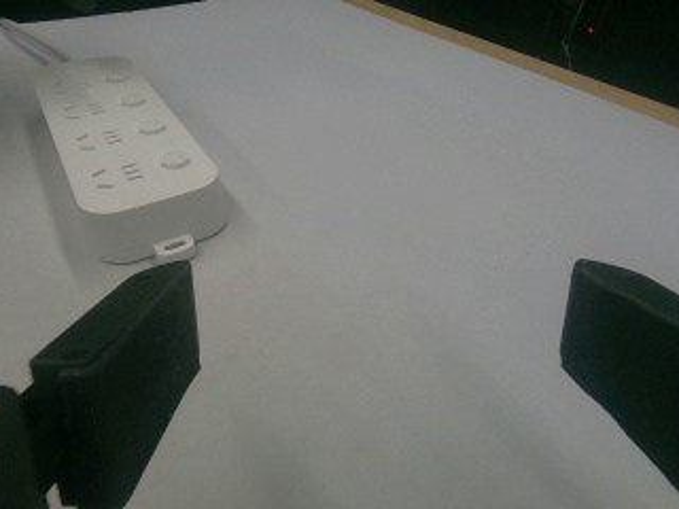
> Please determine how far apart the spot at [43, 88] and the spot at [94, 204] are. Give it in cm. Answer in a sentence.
A string stretched from the spot at [43, 88] to the spot at [94, 204] would measure 15.1 cm.
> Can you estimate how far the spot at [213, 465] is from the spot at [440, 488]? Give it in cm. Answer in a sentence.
The vector from the spot at [440, 488] to the spot at [213, 465] has a length of 7.7 cm.
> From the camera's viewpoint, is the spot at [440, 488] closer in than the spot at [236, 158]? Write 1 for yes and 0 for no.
1
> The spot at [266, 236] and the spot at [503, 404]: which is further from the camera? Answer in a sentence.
Of the pair the spot at [266, 236] and the spot at [503, 404], the one farther out is the spot at [266, 236].
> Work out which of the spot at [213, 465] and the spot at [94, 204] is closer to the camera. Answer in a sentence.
From the camera's viewpoint, the closer of the spot at [213, 465] and the spot at [94, 204] is the spot at [213, 465].
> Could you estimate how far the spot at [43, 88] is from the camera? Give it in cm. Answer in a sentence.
The spot at [43, 88] lies at roughly 29.7 cm from the camera.
